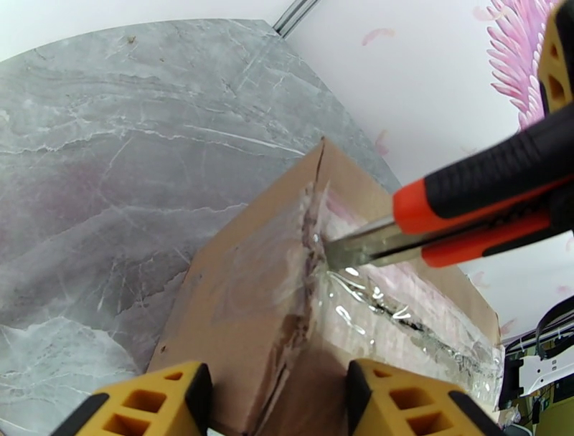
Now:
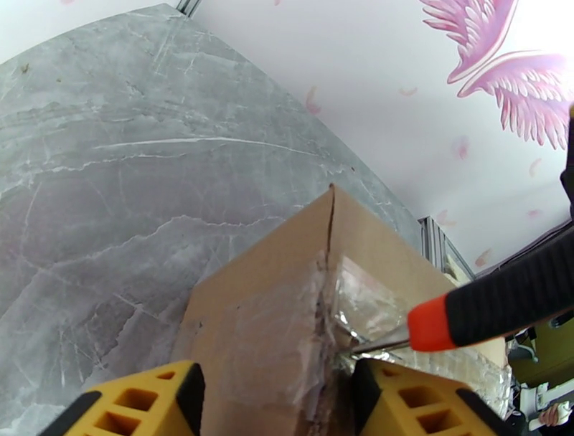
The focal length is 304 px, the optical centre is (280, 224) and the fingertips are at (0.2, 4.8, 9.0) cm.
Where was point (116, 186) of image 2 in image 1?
[199, 162]
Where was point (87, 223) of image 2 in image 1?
[166, 183]
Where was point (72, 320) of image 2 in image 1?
[128, 257]
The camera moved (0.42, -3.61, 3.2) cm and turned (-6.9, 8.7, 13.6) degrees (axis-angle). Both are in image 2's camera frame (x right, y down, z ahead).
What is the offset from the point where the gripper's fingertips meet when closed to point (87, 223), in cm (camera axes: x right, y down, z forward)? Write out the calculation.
Same point in image 1: (166, 183)
Lens distortion: small
Corrected for the turn = (166, 183) rotated by (6.9, -8.7, -13.6) degrees = (95, 177)
Parallax in y = 177 - 223 = -46 px
Pixels from centre = 177 - 224 = -47 px
Depth = (focal length * move down - pixels from centre * move ahead) / parallax = (304 * (-3.61) - (-47) * 3.2) / (-46) = (-1097.44 - (-150.4)) / (-46) = -947.04 / (-46) = 20.6 cm
Right of the camera ~ -15.5 cm
Down from the camera ~ -0.1 cm
Offset = (right, down, depth) - fingertips = (-15.5, -0.1, 20.6) - (0.2, 4.8, 9.0) = (-15.7, -4.9, 11.6) cm
Between the fingers? no
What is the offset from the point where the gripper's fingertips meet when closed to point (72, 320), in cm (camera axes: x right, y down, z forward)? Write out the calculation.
Same point in image 1: (128, 257)
Lens distortion: too large to triangulate
Depth by eye ~ 16.7 cm
Right of the camera ~ -14.9 cm
Down from the camera ~ 6.9 cm
Offset = (right, down, depth) - fingertips = (-14.9, 6.9, 16.7) - (0.2, 4.8, 9.0) = (-15.1, 2.1, 7.7) cm
Between the fingers? no
